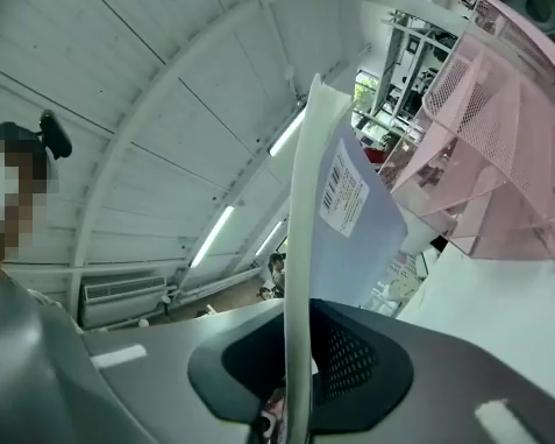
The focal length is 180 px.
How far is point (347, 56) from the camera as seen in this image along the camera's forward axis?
94.66 inches

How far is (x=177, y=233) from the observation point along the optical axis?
2646 millimetres

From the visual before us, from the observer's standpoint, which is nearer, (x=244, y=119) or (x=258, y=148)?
(x=244, y=119)

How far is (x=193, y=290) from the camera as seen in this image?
10.862 feet

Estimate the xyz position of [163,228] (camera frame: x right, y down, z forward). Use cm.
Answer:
(-161.2, 10.5, 235.3)

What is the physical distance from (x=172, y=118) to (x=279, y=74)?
5.010 feet

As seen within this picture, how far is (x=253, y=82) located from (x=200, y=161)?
1185mm

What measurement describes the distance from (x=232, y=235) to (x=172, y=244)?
153.0 centimetres

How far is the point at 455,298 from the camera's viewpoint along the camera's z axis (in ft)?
0.745

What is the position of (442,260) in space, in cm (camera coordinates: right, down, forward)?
(43.1, 10.9, 34.1)

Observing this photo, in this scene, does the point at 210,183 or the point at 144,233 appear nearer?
the point at 144,233

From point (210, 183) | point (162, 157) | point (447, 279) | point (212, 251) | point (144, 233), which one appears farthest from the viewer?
point (212, 251)

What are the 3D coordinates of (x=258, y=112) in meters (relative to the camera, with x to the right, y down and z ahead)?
(-0.306, -1.543, 2.284)

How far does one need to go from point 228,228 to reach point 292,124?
2442mm

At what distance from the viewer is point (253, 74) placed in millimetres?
1762

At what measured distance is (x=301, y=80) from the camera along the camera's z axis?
237.2cm

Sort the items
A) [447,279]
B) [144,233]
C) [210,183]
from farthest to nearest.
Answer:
[210,183], [144,233], [447,279]

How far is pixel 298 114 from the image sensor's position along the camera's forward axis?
2.385 metres

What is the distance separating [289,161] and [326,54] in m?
2.280

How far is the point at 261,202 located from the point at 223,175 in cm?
157.1

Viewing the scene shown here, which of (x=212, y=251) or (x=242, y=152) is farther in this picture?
(x=212, y=251)

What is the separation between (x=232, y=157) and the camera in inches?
100.02

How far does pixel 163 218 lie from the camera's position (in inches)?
88.75
